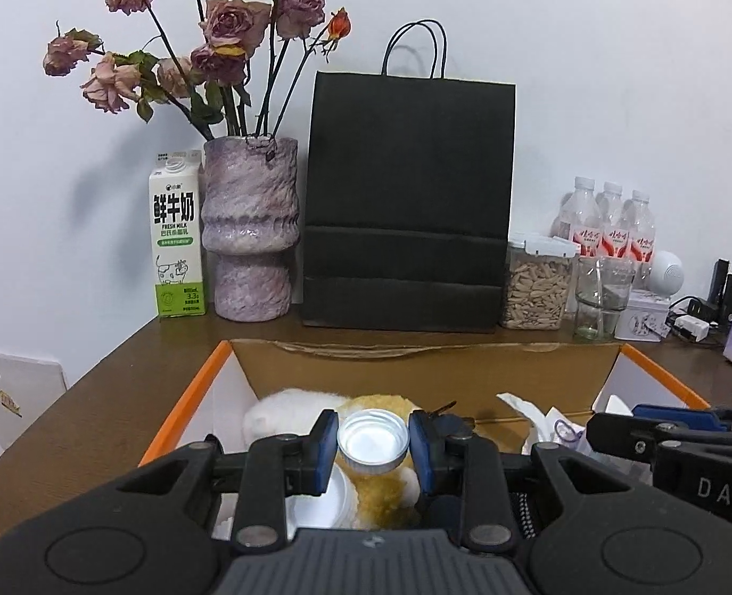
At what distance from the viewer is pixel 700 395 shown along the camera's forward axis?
333 millimetres

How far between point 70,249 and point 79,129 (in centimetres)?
22.7

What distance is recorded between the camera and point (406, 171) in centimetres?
46.8

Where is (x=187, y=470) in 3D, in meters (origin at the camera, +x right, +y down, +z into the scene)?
(-0.042, 0.040, 0.080)

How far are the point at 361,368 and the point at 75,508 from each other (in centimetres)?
24.1

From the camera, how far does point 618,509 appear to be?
5.6 cm

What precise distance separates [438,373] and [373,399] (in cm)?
7.9

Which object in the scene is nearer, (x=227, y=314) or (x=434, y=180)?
(x=434, y=180)

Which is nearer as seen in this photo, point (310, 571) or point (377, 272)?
point (310, 571)

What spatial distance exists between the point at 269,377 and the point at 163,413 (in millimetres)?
112

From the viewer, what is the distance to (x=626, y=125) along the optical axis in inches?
21.05

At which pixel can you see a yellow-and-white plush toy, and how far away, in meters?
(373, 489), 0.169 meters

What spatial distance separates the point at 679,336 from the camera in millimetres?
512

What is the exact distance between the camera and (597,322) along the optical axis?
488 millimetres

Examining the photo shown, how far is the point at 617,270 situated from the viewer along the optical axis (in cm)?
53.5

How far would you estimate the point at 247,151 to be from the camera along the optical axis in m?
0.444

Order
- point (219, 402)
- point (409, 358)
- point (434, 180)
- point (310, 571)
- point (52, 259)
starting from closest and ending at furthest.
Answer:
point (310, 571) → point (219, 402) → point (409, 358) → point (434, 180) → point (52, 259)

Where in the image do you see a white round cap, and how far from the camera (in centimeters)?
(373, 439), 13.6 centimeters

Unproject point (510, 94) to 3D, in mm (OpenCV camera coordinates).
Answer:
(176, -255, 425)

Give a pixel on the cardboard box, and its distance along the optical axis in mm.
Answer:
(206, 374), 225 mm

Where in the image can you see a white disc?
(319, 499)
